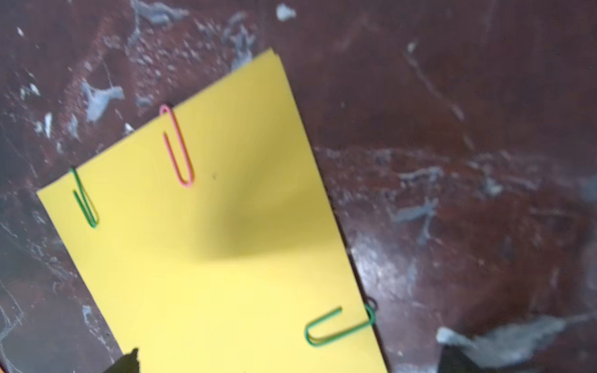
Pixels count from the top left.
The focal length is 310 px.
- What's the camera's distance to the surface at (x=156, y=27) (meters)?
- Roughly 0.101m.
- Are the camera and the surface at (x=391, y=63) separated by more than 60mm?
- Yep.
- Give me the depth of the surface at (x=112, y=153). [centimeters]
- Roughly 12.6cm.
